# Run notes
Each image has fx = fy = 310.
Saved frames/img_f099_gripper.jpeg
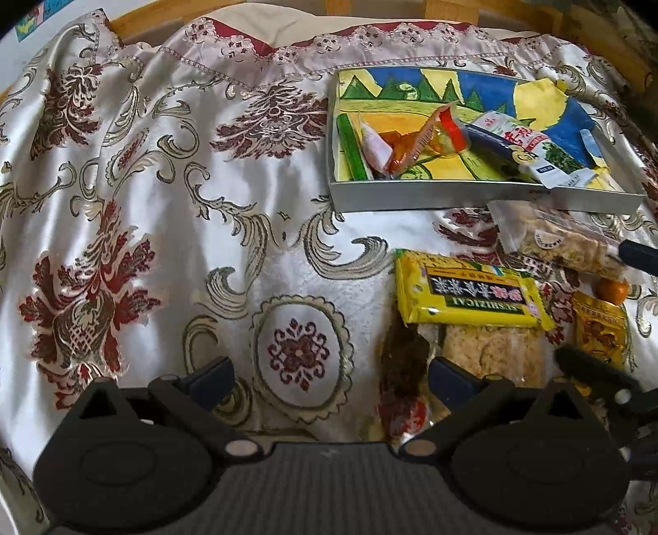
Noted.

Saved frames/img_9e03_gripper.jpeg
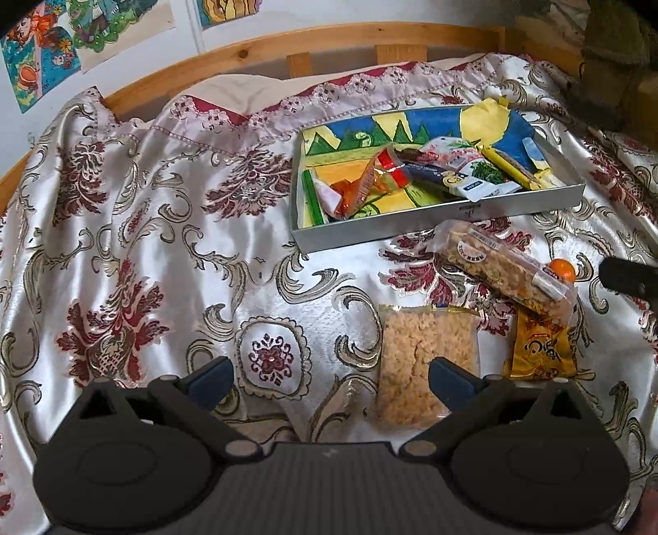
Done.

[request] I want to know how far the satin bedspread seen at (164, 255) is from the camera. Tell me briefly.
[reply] Roughly 11.5 in.
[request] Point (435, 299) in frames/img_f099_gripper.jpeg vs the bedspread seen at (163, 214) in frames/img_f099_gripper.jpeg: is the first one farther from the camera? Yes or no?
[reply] No.
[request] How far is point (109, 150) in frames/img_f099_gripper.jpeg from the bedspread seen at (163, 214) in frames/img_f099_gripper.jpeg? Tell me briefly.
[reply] Roughly 7.0 in in a straight line.
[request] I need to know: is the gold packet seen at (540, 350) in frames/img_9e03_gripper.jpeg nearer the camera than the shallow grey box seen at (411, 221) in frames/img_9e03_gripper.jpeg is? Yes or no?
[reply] Yes.
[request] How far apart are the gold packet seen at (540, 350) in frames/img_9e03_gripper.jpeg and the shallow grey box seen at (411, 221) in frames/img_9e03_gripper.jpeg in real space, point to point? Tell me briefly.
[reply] They're about 6.9 in apart.
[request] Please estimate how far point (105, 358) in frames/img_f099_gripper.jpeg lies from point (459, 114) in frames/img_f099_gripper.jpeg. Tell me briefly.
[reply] It's about 17.3 in.
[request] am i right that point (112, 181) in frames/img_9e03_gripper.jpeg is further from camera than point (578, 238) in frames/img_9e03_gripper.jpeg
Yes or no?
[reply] Yes.
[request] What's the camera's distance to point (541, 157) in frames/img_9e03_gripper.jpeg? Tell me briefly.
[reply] 12.7 in.
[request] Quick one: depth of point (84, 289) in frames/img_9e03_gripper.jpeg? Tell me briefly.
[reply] Around 10.5 in.
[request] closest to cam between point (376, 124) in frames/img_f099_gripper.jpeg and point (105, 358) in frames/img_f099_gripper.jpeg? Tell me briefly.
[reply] Point (105, 358) in frames/img_f099_gripper.jpeg, by the look of it.
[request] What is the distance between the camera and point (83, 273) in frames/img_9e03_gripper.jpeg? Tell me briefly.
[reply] Point (83, 273) in frames/img_9e03_gripper.jpeg sits about 11.0 in away.
